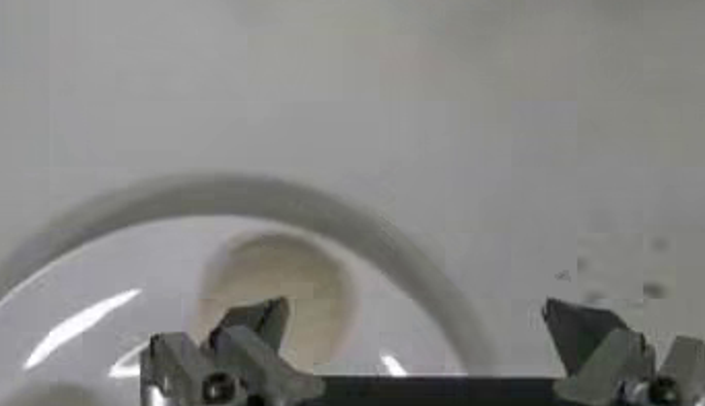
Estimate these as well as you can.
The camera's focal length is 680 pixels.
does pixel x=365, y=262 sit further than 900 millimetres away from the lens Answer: no
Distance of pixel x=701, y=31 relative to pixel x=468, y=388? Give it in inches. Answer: Around 14.7 inches, point to point.
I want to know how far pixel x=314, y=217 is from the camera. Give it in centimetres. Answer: Its depth is about 40.9 centimetres.
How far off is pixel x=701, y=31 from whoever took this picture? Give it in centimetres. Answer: I'd estimate 43.1 centimetres.
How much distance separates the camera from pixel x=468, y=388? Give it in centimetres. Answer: Depth: 16.2 centimetres.
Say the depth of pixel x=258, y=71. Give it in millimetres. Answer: Approximately 408 millimetres.
